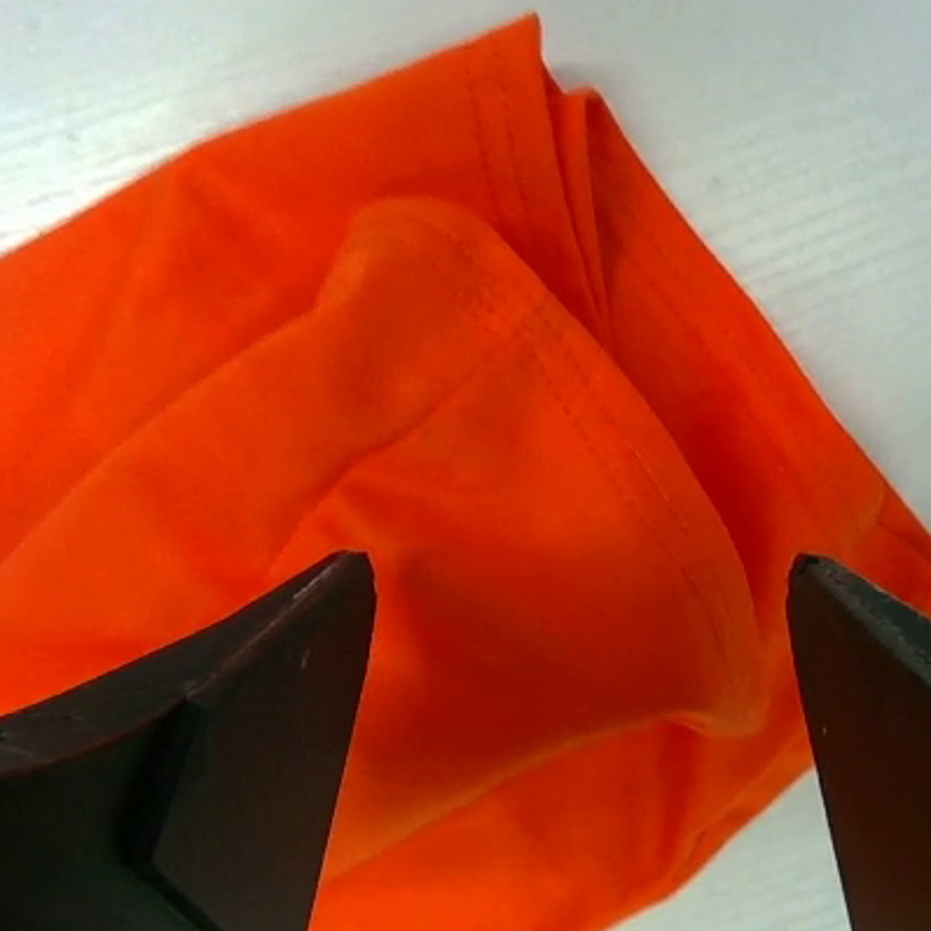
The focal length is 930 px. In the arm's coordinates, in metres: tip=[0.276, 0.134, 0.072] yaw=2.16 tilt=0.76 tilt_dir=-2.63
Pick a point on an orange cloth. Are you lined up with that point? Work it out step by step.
Orange cloth: at (410, 323)
Spot straight below the gripper: (570, 549)
Error right in the image: about -0.029 m
Error up in the image: about 0.041 m
Image right, in the arm's axes = (cos(yaw), sin(yaw)) = (cos(2.16), sin(2.16)) = (-0.556, 0.831)
Image up, in the arm's axes = (-sin(yaw), cos(yaw)) = (-0.831, -0.556)
Move = error right * image right + error up * image up = -0.029 * (-0.556, 0.831) + 0.041 * (-0.831, -0.556) = (-0.018, -0.047) m
Target = tip + move = (0.276, 0.134) + (-0.018, -0.047) = (0.258, 0.087) m
Distance to move = sqrt((-0.018)^2 + (-0.047)^2) = 0.050 m
Lined up (within 0.02 m)? 0.050 >= 0.02, so no
